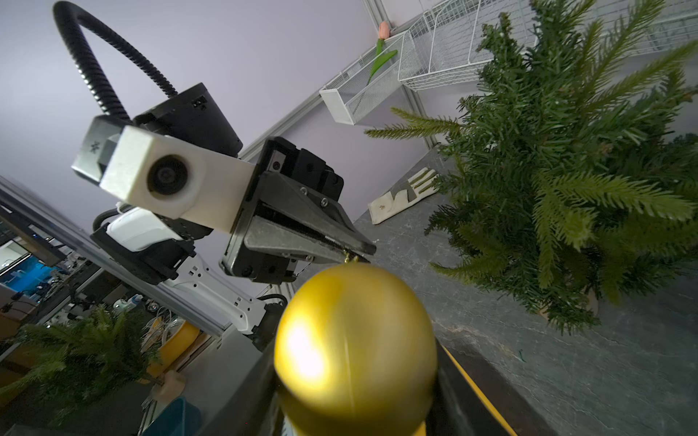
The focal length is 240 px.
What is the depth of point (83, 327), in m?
0.61
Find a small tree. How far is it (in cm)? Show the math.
Position in the image: (570, 186)
Edges: (499, 22), (635, 293)
Span in the image = √((635 − 499)² + (293 − 22)²) = 303 px
Physical span ≈ 23.5 cm
Distance from the camera = focal length × physical span / span in the image = 240 × 23.5 / 303 = 18.6 cm
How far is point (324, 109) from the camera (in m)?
0.78
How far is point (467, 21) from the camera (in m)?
0.56
